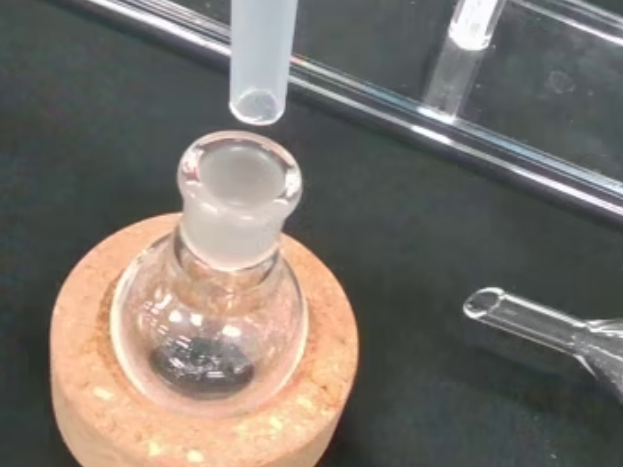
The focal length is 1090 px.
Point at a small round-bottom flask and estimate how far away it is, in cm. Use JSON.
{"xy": [227, 291], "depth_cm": 25.5}
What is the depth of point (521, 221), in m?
0.37
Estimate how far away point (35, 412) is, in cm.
28.7
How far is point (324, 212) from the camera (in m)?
0.35
